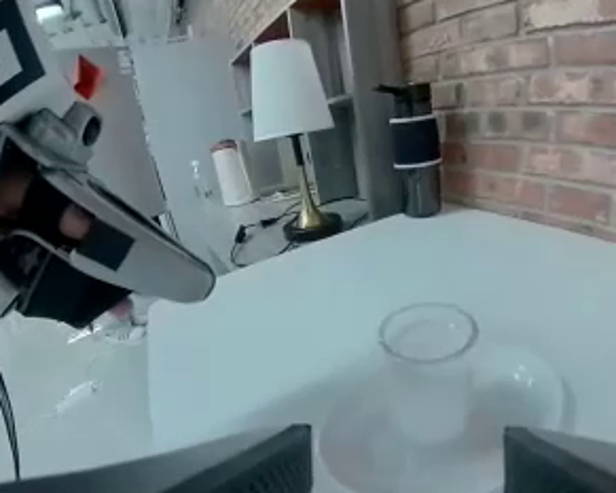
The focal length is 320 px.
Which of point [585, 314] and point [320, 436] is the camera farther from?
Point [585, 314]

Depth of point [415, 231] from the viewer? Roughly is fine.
0.53 metres

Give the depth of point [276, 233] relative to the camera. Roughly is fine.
0.75 metres

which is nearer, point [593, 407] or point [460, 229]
Point [593, 407]

